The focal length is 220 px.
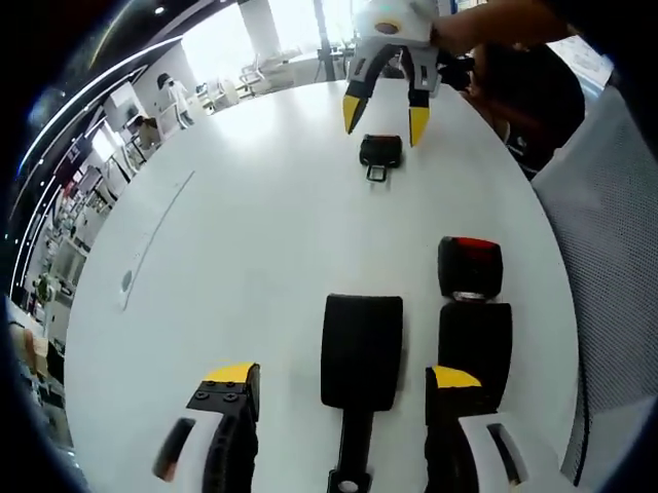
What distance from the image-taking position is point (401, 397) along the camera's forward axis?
4.88 inches

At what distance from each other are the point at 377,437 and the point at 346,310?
94mm

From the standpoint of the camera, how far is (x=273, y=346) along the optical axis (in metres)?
0.154

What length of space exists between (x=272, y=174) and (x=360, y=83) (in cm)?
15.7

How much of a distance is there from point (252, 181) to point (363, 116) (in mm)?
217

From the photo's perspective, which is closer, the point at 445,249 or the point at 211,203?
the point at 445,249

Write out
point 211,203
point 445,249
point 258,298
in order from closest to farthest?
point 445,249 → point 258,298 → point 211,203

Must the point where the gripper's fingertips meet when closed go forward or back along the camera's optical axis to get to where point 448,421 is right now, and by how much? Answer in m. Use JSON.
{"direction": "back", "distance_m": 0.061}

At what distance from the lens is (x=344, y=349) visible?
0.390ft

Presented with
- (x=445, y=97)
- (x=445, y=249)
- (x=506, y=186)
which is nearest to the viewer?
(x=445, y=249)

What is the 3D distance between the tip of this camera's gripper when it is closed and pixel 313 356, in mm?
40

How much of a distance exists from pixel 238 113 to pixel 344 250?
1.846 feet

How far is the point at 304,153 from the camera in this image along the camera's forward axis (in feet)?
0.886

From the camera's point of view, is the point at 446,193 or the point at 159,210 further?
the point at 159,210

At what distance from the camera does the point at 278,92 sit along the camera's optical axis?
0.488m

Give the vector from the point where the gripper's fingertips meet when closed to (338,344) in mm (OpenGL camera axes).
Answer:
(-4, 11, -5)

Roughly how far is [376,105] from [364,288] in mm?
363

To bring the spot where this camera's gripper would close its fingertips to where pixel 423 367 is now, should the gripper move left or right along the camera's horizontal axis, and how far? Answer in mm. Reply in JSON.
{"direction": "right", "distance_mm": 55}

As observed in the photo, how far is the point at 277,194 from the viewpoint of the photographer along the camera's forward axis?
0.235 metres

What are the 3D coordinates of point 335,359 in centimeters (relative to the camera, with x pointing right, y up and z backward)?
(-0.2, -5.6, -11.7)

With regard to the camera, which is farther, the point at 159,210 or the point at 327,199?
the point at 159,210

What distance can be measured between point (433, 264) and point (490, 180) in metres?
0.154

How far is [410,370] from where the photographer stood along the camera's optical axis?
0.435 feet

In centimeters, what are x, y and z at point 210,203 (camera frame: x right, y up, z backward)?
(-17.7, 8.0, -25.4)

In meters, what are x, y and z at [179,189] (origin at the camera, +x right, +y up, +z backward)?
(-0.289, 0.132, -0.301)

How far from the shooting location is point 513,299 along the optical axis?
0.463 ft

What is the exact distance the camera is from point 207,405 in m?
0.061
